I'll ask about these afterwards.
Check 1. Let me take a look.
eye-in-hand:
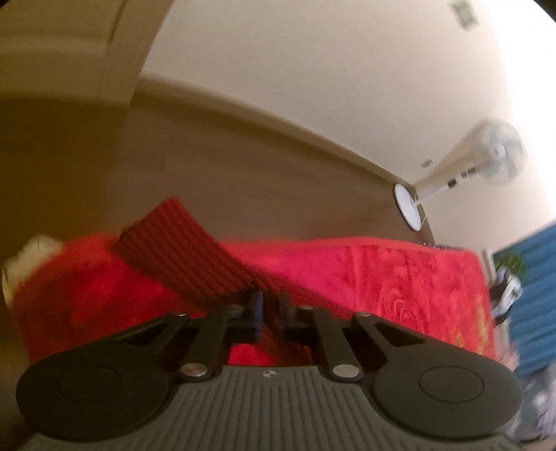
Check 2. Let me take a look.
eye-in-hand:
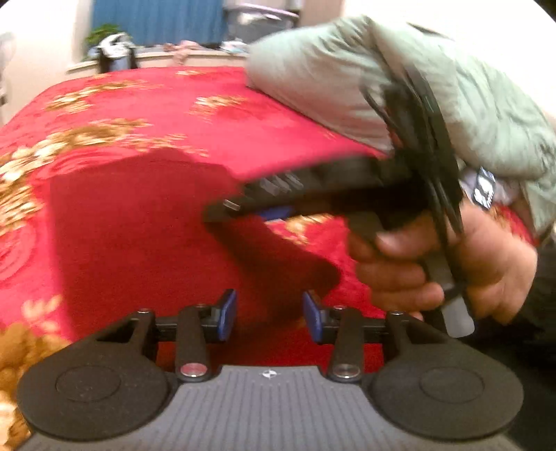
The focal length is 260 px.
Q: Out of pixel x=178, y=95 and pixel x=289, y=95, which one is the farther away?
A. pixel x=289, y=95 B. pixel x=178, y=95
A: A.
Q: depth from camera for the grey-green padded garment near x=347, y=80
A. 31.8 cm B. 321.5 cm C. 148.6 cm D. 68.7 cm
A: D.
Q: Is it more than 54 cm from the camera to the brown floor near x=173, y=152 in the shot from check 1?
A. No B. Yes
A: B.
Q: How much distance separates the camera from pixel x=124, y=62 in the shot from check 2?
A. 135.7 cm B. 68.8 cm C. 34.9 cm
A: A.
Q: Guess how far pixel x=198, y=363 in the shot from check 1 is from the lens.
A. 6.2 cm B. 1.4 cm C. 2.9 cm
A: A.
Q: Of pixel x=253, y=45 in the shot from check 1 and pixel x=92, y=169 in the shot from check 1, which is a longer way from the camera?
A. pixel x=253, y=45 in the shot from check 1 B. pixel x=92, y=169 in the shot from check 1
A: A.
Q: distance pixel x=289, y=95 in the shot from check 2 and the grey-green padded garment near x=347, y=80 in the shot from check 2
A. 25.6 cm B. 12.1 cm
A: A.
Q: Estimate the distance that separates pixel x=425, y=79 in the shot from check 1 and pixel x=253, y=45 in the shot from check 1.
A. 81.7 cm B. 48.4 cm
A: A.
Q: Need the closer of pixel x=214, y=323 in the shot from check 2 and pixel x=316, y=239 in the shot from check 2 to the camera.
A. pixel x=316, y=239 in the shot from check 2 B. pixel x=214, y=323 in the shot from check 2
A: B.
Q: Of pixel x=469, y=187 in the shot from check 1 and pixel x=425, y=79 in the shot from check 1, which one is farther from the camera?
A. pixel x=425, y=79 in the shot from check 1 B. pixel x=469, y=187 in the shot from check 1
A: B.
